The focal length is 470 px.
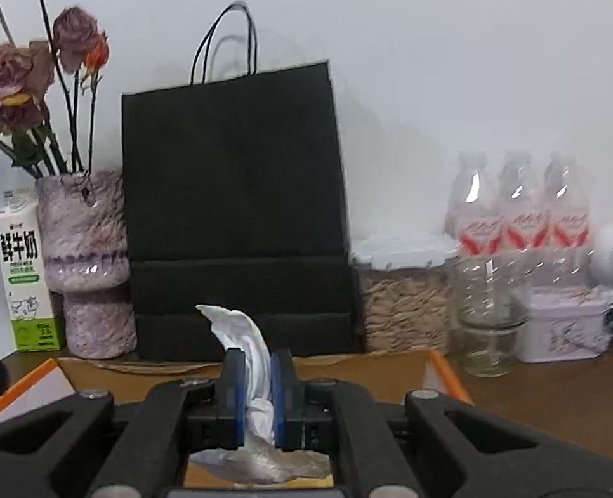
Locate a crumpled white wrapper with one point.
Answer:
(250, 361)

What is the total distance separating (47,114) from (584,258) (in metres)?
0.67

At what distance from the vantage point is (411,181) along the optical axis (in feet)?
1.94

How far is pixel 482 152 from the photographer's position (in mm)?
531

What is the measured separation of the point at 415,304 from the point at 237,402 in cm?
42.9

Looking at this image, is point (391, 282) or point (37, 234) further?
point (37, 234)

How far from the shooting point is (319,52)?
0.57 meters

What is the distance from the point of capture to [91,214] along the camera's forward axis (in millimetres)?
528

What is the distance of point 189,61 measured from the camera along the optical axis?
0.59m

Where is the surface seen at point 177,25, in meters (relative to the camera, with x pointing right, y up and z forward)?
(-0.173, 0.310, 0.583)

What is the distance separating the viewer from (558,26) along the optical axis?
0.52m

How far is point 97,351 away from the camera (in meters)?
0.56

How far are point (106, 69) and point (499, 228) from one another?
0.57 metres

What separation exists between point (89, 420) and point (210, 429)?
25 millimetres

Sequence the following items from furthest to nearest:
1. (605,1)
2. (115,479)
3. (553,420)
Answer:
(605,1) → (553,420) → (115,479)

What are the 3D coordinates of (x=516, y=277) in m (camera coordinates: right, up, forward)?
(0.243, -0.032, 0.506)

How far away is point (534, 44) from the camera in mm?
534

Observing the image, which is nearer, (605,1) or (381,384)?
(381,384)
